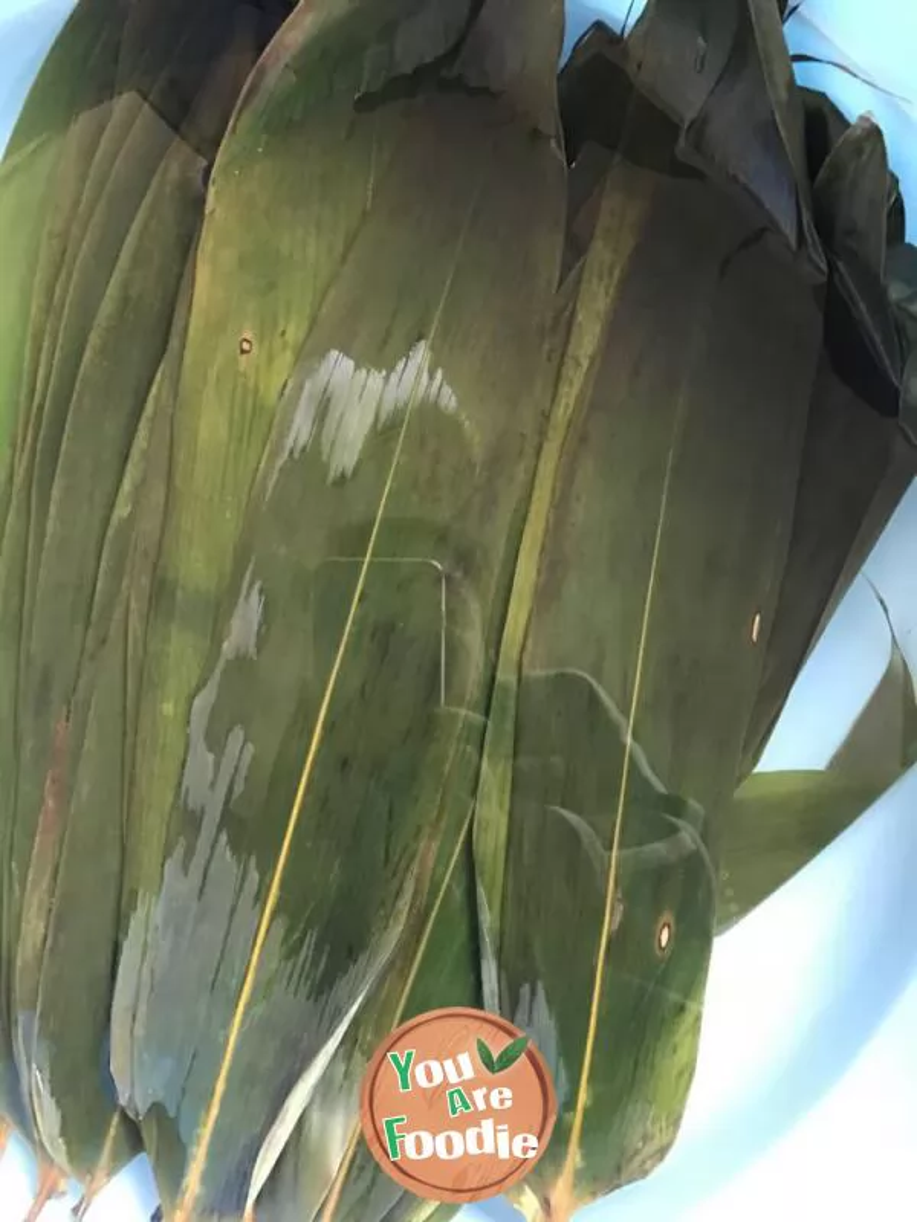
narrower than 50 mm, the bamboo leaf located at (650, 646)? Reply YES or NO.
NO

